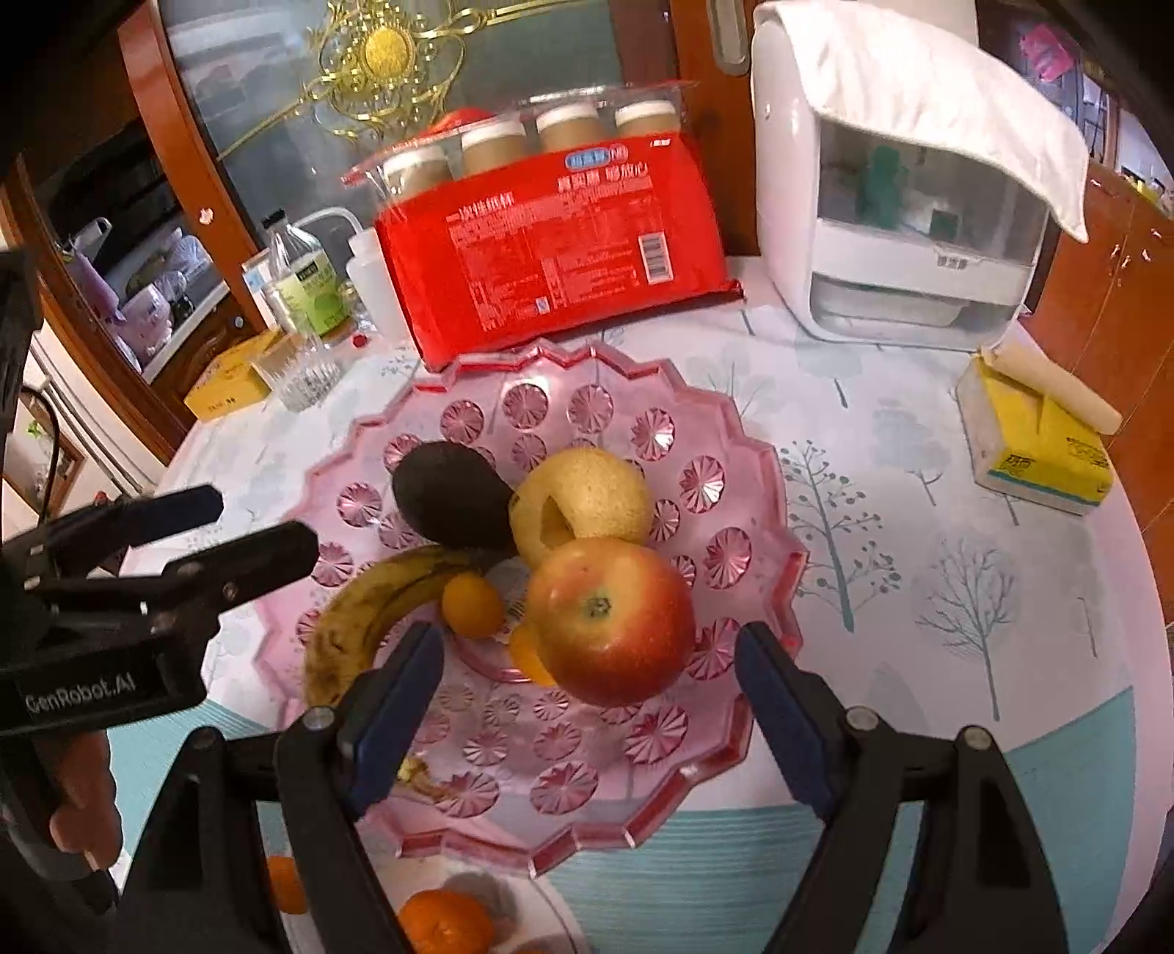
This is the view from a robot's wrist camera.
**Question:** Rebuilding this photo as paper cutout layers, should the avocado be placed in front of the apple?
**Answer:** no

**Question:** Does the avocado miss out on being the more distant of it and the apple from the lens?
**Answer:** no

